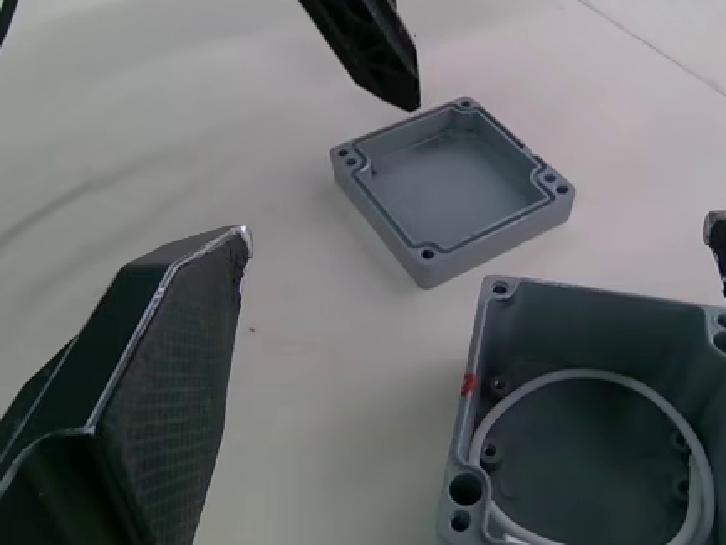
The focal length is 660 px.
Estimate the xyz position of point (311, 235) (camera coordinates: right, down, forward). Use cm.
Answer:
(-2.0, -1.5, 26.9)

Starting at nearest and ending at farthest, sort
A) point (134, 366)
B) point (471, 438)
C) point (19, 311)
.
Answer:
1. point (134, 366)
2. point (471, 438)
3. point (19, 311)

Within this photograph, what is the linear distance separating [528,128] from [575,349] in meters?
0.142

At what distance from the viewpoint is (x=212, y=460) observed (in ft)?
0.290

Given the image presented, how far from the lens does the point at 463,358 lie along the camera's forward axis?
22.4cm

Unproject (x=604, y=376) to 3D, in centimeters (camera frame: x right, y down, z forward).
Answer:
(7.2, 3.1, 19.2)

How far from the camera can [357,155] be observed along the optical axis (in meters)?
0.272

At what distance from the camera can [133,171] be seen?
30.4 centimetres

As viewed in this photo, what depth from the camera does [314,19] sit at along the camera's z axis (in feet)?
0.809

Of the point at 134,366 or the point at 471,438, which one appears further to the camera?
the point at 471,438

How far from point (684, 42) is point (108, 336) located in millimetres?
369

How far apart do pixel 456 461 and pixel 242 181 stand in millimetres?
179

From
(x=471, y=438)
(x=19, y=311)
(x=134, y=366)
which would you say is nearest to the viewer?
(x=134, y=366)

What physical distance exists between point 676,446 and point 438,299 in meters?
0.095

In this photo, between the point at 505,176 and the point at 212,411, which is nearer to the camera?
the point at 212,411

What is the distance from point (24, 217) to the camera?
0.290 metres

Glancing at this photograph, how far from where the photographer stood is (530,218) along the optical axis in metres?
0.246

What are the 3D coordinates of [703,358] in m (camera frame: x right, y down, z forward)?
(0.093, 0.023, 0.173)

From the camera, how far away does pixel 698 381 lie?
0.583 ft

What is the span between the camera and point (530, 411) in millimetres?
189

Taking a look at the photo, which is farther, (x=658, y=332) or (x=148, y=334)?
(x=658, y=332)

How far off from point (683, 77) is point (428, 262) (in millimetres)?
193
